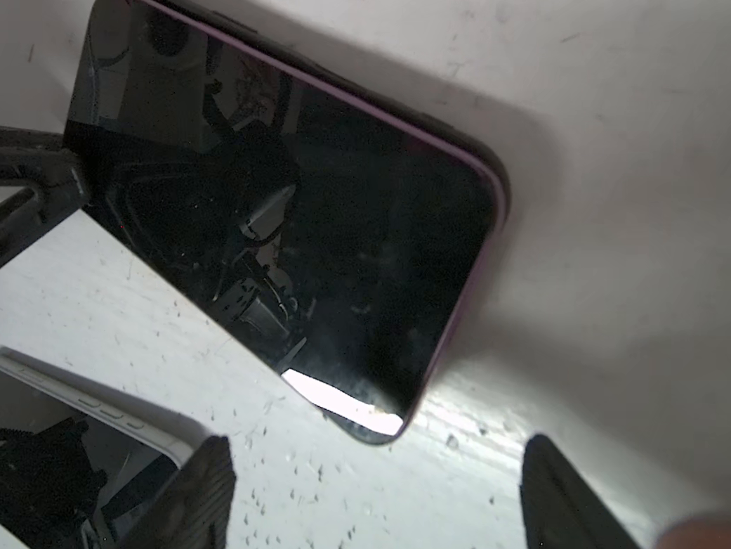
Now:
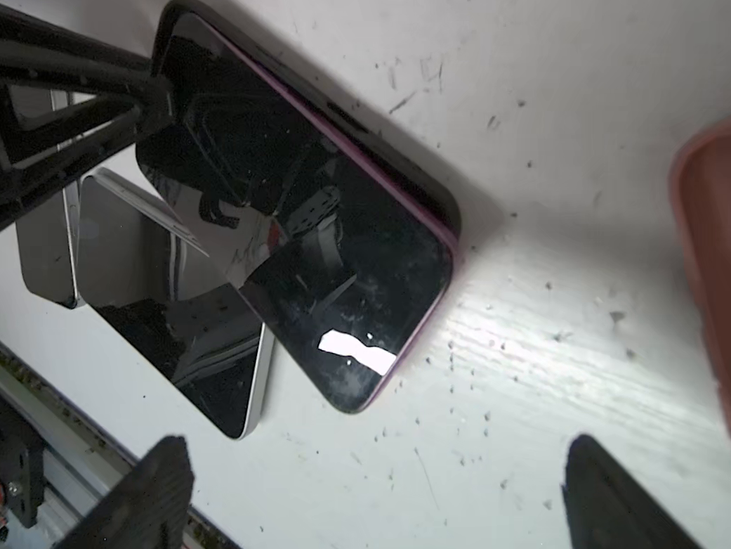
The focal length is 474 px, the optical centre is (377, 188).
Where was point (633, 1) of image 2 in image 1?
[605, 357]
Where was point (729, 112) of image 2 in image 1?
[712, 504]
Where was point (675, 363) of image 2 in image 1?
out of view
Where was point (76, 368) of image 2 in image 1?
out of view
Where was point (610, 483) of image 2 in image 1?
on the gripper
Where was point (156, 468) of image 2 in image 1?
on the gripper
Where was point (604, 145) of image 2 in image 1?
hidden
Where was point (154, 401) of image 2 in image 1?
out of view
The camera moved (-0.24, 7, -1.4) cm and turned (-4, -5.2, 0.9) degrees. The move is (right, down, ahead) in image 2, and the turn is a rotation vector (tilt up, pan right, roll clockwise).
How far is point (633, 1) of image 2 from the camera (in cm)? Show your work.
Same point in image 1: (605, 357)
Lens distortion: small, but non-square pixels can throw off triangulation
Estimated depth ~ 11.6 cm
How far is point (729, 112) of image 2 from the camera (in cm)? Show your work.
Same point in image 1: (712, 504)
Lens distortion: small, but non-square pixels can throw off triangulation
Estimated depth ~ 11.0 cm
